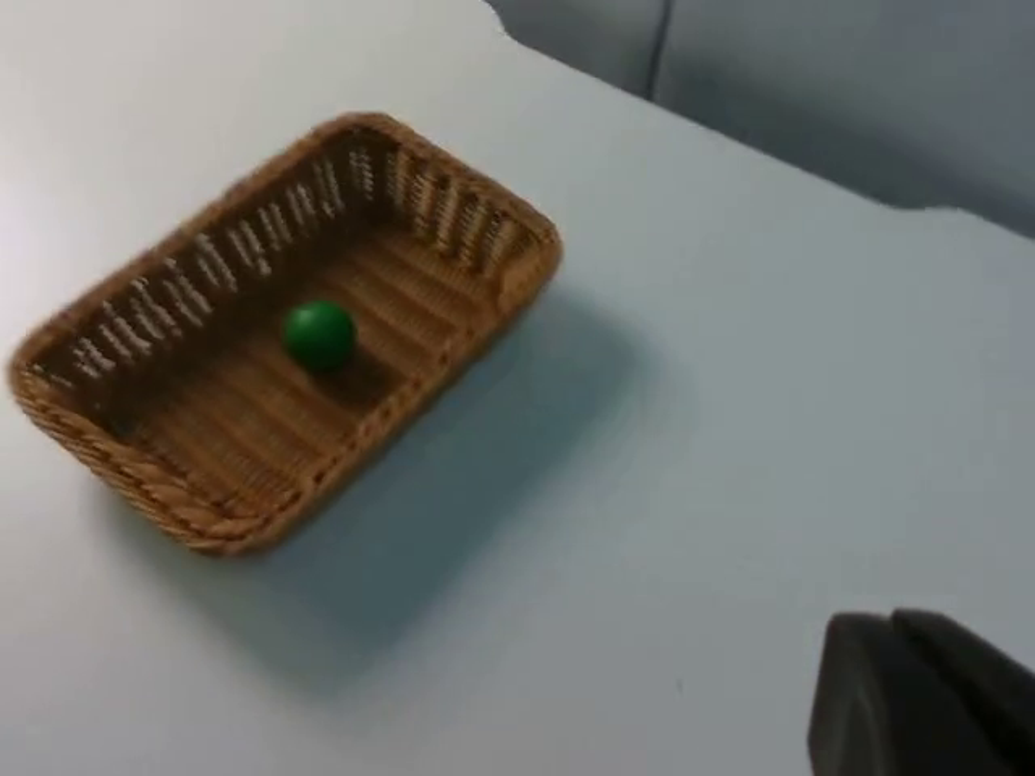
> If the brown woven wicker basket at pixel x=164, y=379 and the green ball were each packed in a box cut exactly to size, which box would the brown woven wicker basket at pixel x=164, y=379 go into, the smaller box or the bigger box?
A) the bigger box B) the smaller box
A
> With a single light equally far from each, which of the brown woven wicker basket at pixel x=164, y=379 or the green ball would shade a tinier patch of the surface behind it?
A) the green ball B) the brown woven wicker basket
A
